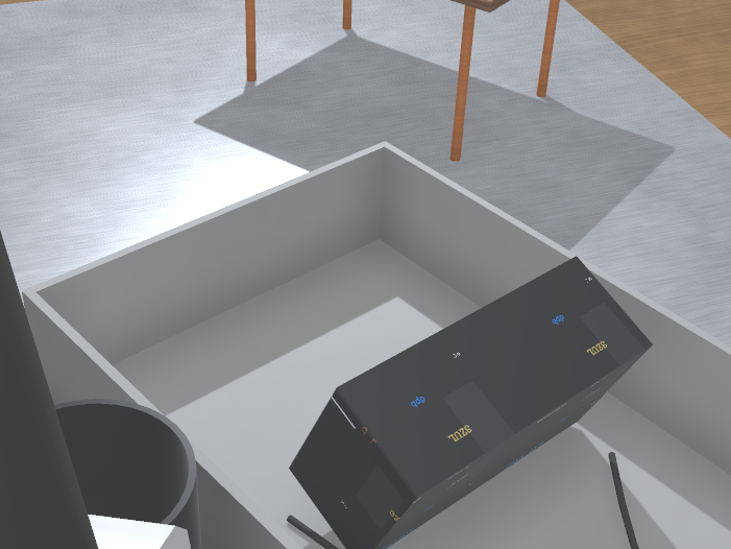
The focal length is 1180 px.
Question: farther from camera: pixel column 95, row 450 than pixel column 311, row 42?
Answer: no

Question: What's the straight distance from pixel column 95, row 450 over to the box located at column 463, row 406?
Answer: 17 centimeters

Question: What's nearer the camera in this picture, pixel column 539, row 177 or pixel column 213, row 10?
Answer: pixel column 539, row 177

Question: If you measured from the camera, how much farther would pixel column 588, row 100 be than the box located at column 463, row 406?
Answer: 45 centimeters

Question: Is pixel column 173, row 313 more distant from the camera than 100 centimeters?
Answer: no

